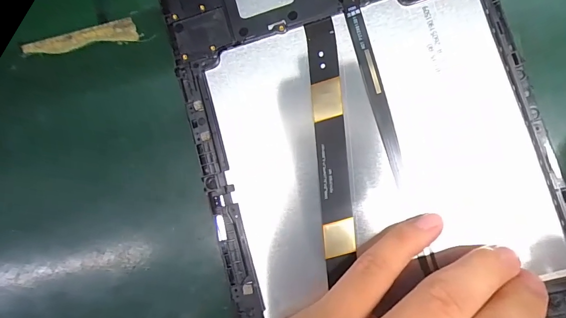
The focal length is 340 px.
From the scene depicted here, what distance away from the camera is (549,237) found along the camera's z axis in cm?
14.2

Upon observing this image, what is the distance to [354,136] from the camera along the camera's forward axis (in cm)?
15.3

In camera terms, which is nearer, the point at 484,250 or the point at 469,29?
the point at 484,250

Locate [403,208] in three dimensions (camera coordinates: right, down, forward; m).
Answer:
(0.053, 0.022, 0.148)

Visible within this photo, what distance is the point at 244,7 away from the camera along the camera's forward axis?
0.164 m

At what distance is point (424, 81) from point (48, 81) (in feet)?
0.706

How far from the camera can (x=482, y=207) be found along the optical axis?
148 millimetres

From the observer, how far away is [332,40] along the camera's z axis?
0.514 ft

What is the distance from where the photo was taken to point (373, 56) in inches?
5.98

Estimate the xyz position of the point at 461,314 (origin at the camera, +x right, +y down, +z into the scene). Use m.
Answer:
(0.058, 0.051, 0.109)

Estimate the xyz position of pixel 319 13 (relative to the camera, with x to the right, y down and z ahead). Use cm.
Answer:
(1.7, -6.8, 15.8)

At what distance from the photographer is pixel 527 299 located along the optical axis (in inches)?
4.69

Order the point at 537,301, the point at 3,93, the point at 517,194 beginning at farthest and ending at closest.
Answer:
the point at 3,93 > the point at 517,194 > the point at 537,301

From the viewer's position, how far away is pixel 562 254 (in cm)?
14.0

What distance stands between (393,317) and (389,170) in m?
0.061

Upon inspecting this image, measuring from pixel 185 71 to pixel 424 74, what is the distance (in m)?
0.111

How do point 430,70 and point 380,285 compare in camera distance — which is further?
point 430,70

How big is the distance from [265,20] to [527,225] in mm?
149

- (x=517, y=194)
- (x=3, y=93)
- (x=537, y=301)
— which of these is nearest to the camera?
(x=537, y=301)

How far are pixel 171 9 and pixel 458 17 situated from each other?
136mm

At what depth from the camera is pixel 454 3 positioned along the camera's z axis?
0.151m

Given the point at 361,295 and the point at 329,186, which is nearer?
the point at 361,295

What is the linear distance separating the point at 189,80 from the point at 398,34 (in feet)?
0.328
